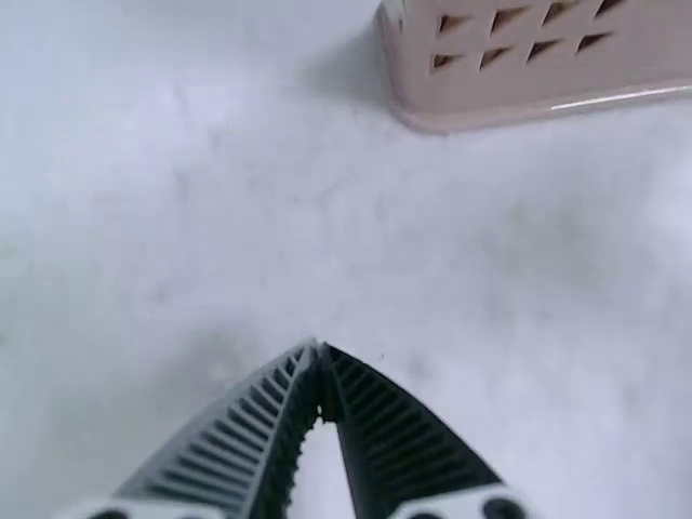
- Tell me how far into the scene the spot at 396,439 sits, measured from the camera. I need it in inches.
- approx. 3.7 in
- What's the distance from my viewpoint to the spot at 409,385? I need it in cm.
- approx. 15.6 cm
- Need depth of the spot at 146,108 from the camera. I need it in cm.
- approx. 20.1 cm
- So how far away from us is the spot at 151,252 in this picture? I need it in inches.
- approx. 7.0 in
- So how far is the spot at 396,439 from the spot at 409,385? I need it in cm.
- approx. 6.2 cm
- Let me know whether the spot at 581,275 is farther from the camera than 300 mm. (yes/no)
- no
